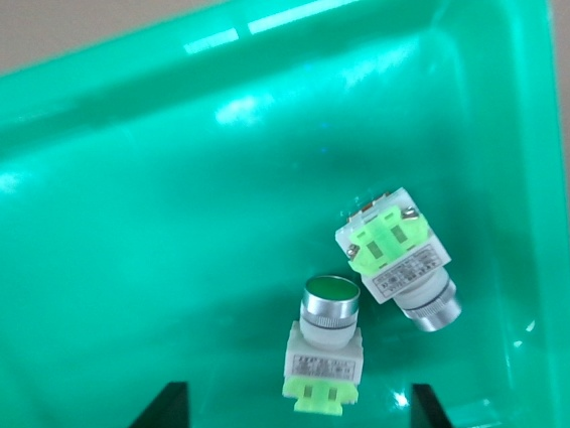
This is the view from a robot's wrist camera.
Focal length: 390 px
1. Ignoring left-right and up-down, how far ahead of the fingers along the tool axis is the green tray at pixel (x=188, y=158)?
2.6 cm
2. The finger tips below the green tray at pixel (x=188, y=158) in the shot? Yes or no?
Yes
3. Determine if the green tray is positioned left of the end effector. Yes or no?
Yes
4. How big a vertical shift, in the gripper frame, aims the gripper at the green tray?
Up 10.1 cm
